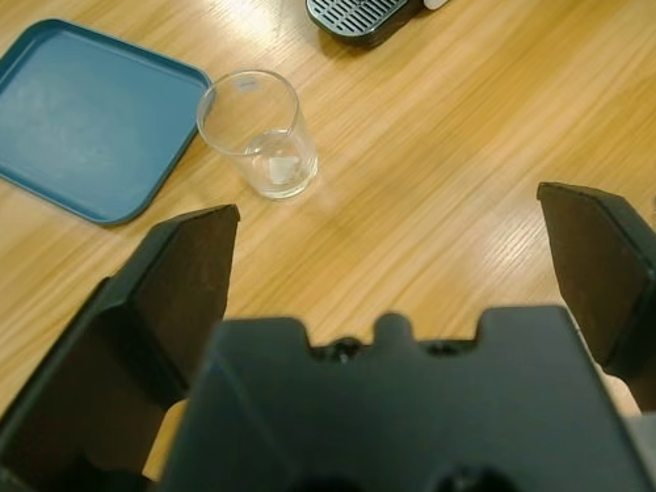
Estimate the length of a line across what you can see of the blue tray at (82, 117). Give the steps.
Physical span ≈ 17.4 cm
Edge pixels: (40, 196), (116, 39)
Span in the image = √((116 − 40)² + (196 − 39)²) = 174 px
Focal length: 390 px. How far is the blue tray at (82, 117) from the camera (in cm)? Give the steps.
Distance from the camera = focal length × physical span / span in the image = 390 × 17.4 / 174 = 39.0 cm
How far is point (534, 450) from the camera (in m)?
0.042
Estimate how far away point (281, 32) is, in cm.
39.8
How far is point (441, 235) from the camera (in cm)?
32.9
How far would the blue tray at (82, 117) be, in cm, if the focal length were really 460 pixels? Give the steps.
Distance from the camera = focal length × physical span / span in the image = 460 × 17.4 / 174 = 46.0 cm
